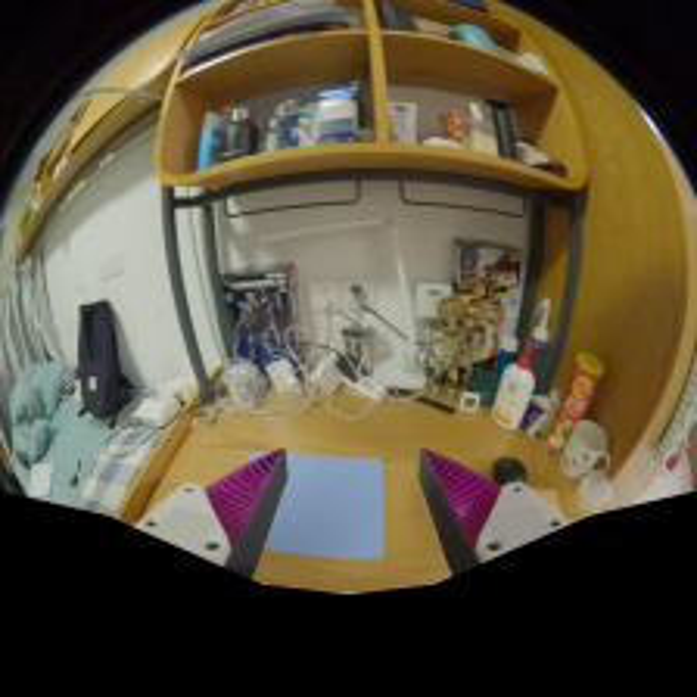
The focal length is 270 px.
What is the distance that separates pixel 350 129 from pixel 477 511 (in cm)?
48.4

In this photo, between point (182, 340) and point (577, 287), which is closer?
point (577, 287)

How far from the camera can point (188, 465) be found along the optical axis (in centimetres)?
47.0

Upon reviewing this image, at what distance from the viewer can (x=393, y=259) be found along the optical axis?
0.673 metres

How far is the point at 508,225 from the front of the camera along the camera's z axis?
1.961ft

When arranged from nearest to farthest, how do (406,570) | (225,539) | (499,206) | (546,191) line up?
(225,539) < (406,570) < (546,191) < (499,206)

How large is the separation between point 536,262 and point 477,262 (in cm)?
20.7

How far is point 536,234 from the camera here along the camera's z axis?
0.556 meters

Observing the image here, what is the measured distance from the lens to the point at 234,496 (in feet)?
0.320

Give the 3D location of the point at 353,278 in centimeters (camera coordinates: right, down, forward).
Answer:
(1.1, -18.3, 70.4)

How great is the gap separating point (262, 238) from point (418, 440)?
0.570m

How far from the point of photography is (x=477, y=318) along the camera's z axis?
0.653m

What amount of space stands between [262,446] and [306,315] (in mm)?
383

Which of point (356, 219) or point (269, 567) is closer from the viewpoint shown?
point (269, 567)

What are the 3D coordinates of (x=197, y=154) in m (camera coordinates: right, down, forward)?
(-0.354, -0.452, 0.431)

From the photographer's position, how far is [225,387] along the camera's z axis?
682 millimetres

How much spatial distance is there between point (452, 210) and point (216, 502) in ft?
2.399

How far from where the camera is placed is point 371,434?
55.6 centimetres

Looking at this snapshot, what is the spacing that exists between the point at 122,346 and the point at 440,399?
4.037 ft

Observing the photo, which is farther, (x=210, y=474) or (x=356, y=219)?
(x=356, y=219)

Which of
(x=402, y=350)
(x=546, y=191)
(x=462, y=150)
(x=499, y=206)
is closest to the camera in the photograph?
(x=462, y=150)

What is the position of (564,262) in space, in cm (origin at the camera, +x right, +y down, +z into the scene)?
(52.2, -20.5, 47.5)

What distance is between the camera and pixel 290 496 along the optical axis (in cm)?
41.9
